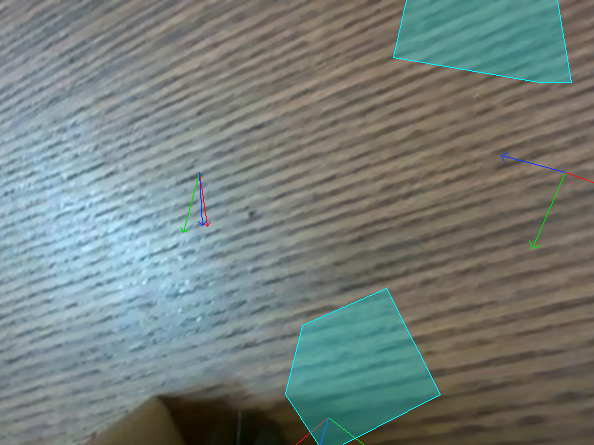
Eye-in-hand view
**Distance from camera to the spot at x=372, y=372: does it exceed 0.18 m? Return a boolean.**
False

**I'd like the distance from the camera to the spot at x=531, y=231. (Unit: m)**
0.083 m.

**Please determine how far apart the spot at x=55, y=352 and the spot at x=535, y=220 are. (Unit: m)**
0.090 m or so.

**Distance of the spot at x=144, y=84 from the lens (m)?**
The spot at x=144, y=84 sits about 0.097 m away.

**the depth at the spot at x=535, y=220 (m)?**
0.083 m, roughly.

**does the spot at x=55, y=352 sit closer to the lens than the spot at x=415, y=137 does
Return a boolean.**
False

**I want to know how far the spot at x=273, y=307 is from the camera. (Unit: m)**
Approximately 0.094 m.

